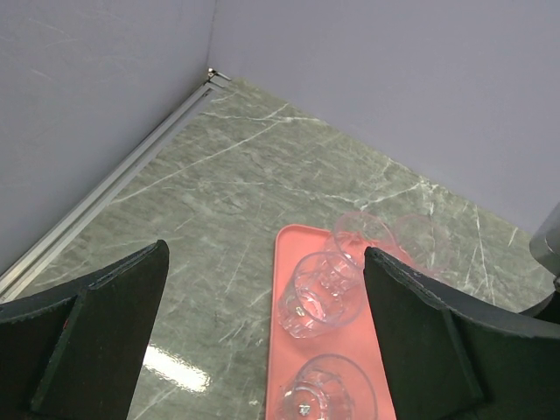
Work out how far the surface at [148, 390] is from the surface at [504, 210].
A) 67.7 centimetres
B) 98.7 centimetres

A

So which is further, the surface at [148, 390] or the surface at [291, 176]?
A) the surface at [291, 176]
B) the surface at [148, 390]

A

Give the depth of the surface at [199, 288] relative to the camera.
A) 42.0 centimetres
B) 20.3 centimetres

A

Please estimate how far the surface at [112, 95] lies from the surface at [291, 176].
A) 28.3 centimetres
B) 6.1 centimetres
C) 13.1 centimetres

A

